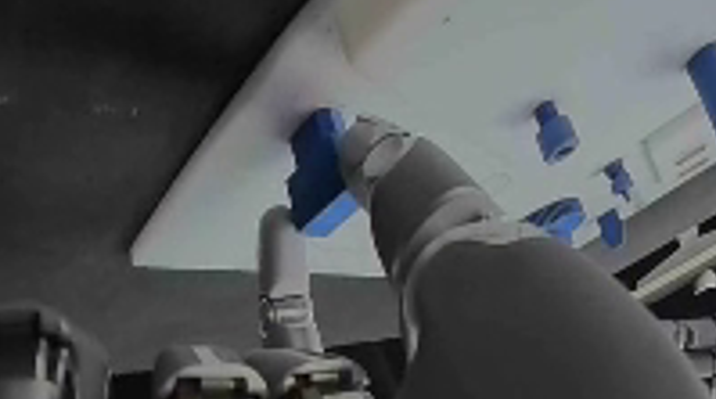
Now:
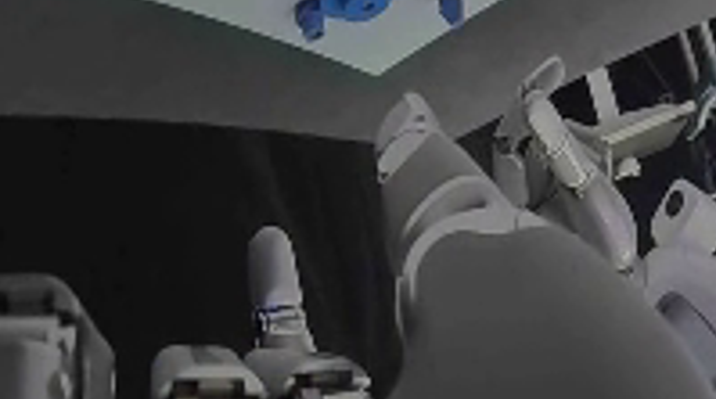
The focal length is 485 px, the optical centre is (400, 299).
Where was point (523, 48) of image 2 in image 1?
[648, 230]
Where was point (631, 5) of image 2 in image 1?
out of view
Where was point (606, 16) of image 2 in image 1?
out of view
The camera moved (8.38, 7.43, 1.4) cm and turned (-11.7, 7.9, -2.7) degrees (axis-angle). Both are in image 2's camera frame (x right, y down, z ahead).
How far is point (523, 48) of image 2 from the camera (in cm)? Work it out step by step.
In image 1: (648, 230)
Lens distortion: too large to triangulate
Estimated depth ~ 54.0 cm
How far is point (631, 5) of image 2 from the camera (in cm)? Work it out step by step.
In image 1: out of view, so can't triangulate
Estimated depth ~ 49.5 cm
